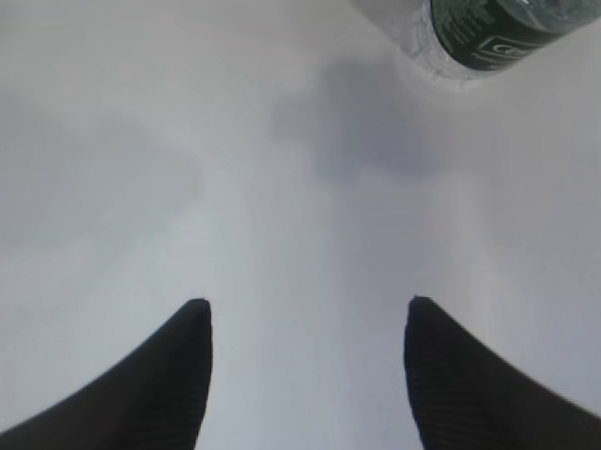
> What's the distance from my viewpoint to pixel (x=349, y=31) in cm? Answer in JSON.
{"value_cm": 25.0}
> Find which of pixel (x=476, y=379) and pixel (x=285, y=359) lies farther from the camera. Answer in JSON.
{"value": "pixel (x=285, y=359)"}
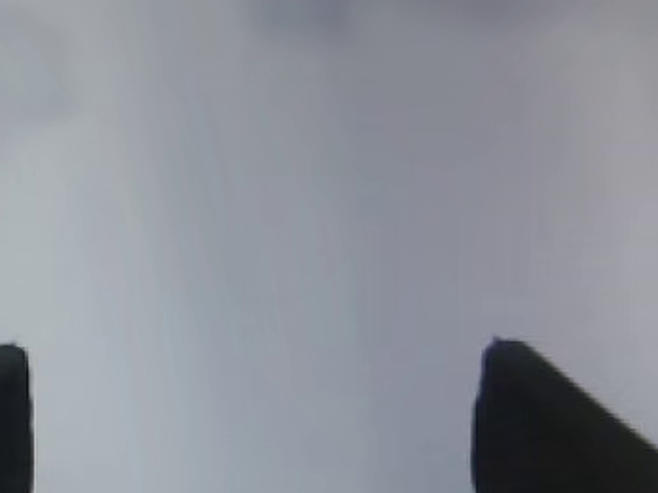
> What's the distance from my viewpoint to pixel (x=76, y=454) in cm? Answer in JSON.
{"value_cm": 24.6}
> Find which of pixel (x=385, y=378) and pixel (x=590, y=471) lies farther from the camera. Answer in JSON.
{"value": "pixel (x=385, y=378)"}
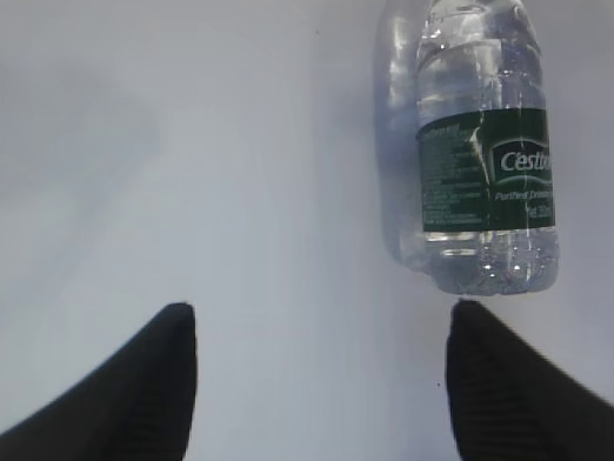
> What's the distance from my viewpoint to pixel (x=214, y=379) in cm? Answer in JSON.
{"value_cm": 30.8}
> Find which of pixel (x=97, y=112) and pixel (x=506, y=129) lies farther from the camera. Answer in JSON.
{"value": "pixel (x=97, y=112)"}
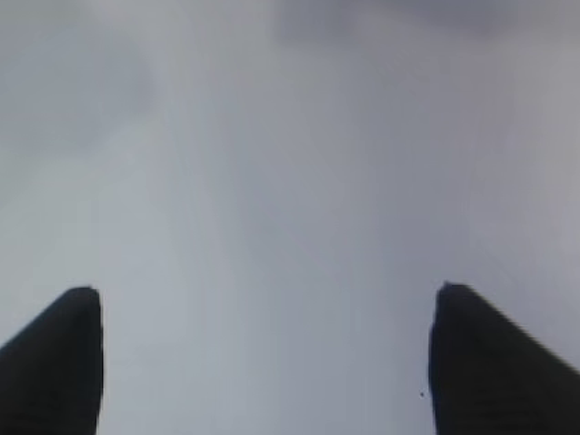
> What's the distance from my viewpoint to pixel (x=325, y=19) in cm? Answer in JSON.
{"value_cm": 23.3}
